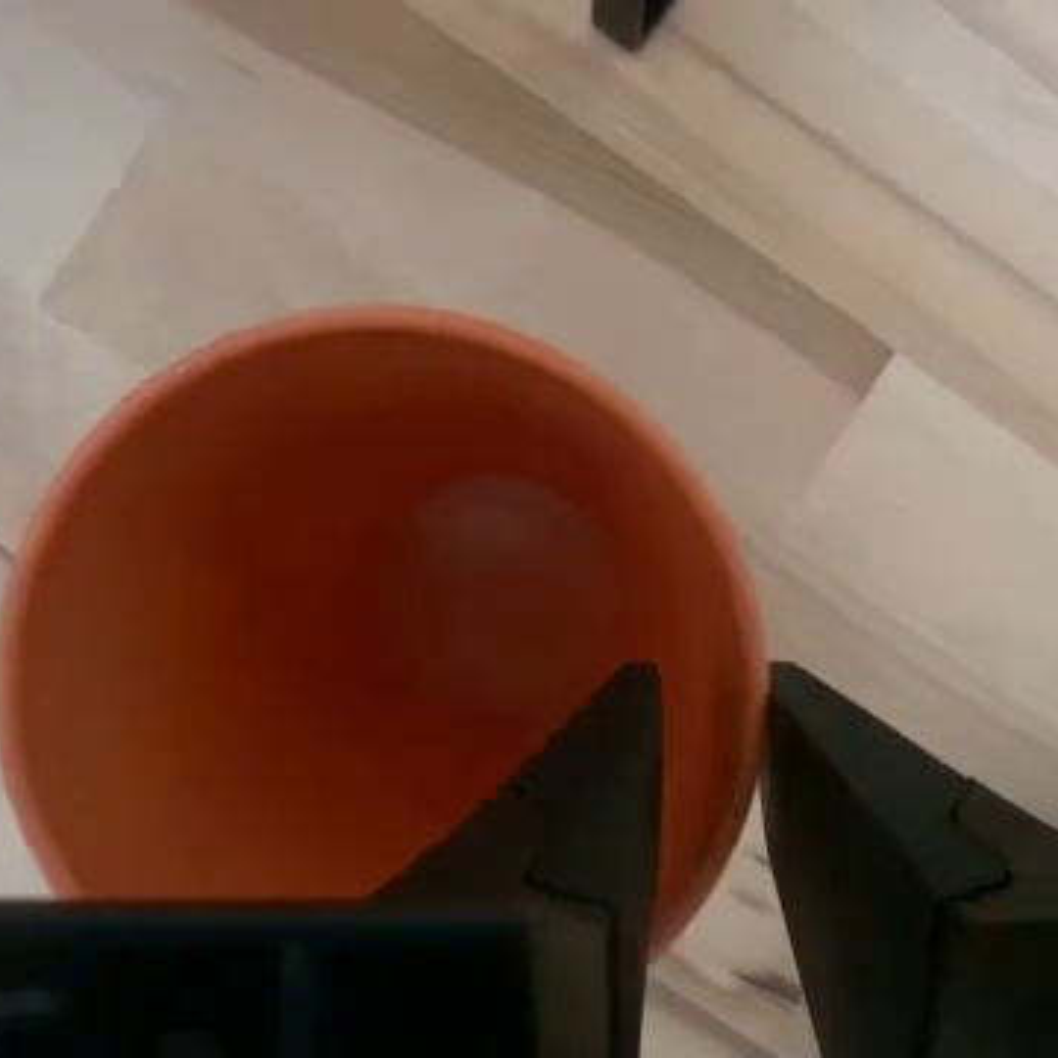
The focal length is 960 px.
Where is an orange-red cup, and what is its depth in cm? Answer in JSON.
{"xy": [374, 533], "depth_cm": 17.2}
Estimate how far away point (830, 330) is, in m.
0.20
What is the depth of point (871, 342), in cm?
20.0
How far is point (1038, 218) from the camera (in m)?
0.20
